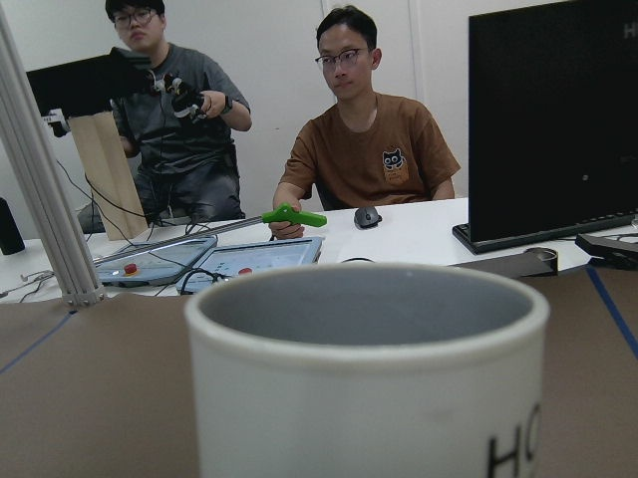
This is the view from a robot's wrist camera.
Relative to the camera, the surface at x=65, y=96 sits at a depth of 1.36m.
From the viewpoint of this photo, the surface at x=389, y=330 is 0.15m away.
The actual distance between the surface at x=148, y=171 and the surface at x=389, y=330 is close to 1.84m.
